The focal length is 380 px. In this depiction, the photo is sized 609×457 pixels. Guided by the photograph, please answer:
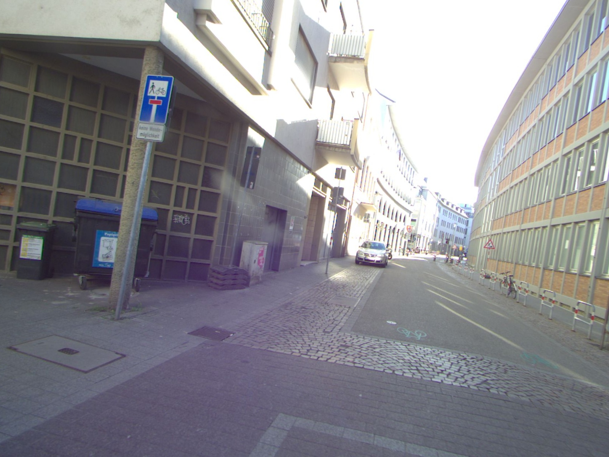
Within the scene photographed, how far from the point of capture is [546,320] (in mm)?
11089

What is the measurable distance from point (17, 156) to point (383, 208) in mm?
45309

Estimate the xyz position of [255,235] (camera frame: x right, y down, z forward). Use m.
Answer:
(-1.25, 0.17, 9.76)

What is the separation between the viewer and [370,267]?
21.2m

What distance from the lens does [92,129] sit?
7113 mm

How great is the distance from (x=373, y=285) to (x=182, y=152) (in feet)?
25.3

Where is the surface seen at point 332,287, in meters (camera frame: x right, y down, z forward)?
(0.82, 1.68, 11.01)

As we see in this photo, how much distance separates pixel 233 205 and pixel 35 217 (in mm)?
3595

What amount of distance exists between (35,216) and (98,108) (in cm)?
215

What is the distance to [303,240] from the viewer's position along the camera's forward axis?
47.6ft

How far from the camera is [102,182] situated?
7.26 meters

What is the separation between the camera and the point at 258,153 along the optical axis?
8.07m

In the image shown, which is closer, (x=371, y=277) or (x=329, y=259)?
(x=371, y=277)

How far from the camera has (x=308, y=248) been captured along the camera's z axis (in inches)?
691

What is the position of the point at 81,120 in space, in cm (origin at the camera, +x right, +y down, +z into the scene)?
(-405, -189, 703)

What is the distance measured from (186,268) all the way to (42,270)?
2.50 metres

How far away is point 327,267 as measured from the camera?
55.7 feet

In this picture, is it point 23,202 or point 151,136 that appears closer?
point 151,136

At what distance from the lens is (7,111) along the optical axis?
6523mm

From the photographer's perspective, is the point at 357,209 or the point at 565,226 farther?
the point at 357,209

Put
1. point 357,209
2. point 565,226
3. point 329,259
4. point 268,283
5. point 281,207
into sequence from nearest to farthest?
1. point 268,283
2. point 281,207
3. point 565,226
4. point 329,259
5. point 357,209

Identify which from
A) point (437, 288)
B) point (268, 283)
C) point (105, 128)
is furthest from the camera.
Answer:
point (437, 288)

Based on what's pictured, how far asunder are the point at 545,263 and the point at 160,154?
692 inches
